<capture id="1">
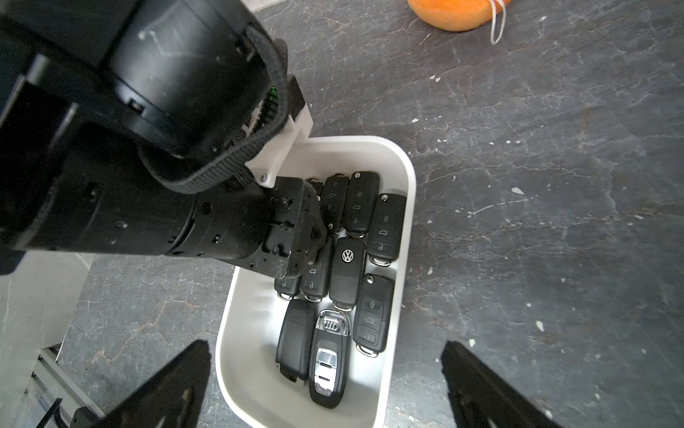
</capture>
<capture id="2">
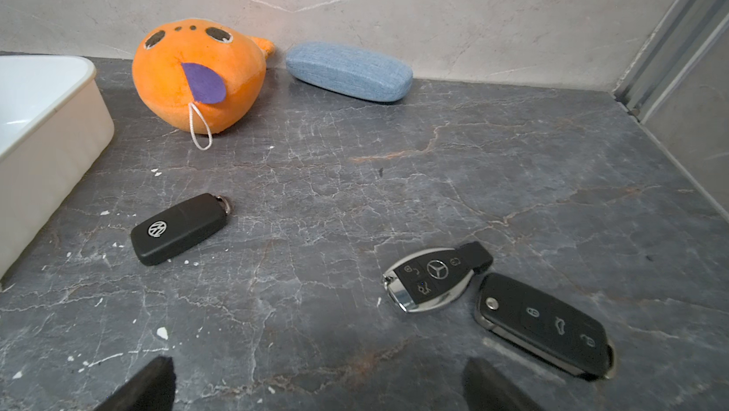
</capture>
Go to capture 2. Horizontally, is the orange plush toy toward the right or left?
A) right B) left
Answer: B
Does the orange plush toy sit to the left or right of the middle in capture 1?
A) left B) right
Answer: B
